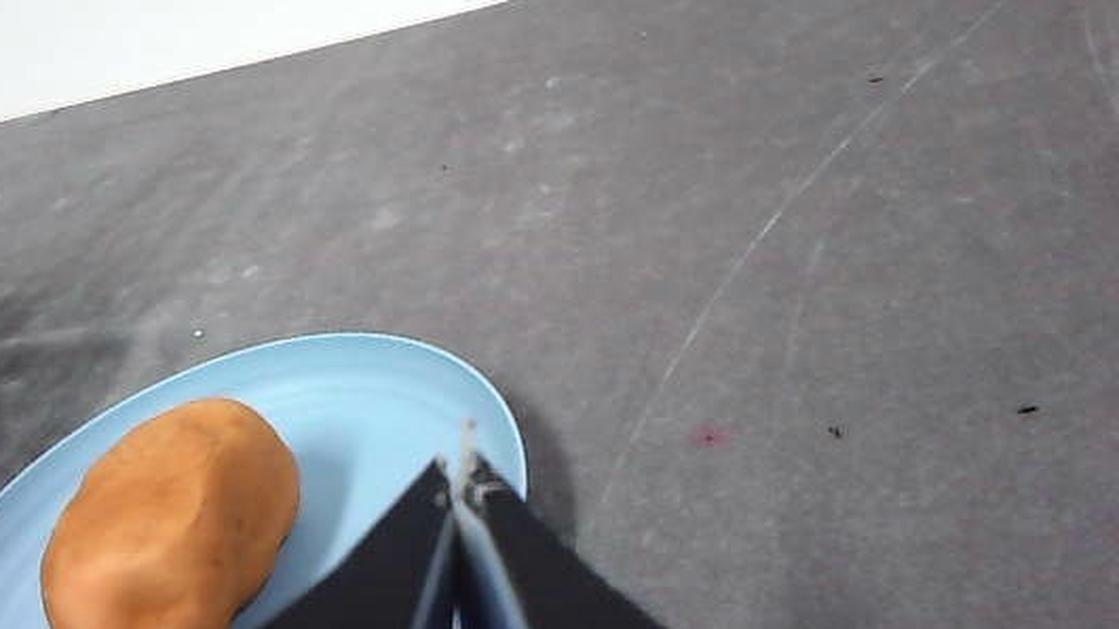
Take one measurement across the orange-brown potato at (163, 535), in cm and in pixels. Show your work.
Real size ~ 5.8 cm
Edge pixels: (81, 486), (256, 592)
Apparent size = sqrt((256 - 81)**2 + (592 - 486)**2) = 205 px
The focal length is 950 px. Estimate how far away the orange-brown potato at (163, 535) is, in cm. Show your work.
Depth = focal length * real size / apparent size = 950 * 5.8 / 205 = 26.9 cm
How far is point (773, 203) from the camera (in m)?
0.398
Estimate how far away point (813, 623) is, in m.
0.238
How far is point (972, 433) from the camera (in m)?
0.272
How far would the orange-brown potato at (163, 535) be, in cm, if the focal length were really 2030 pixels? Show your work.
Depth = focal length * real size / apparent size = 2030 * 5.8 / 205 = 57.4 cm
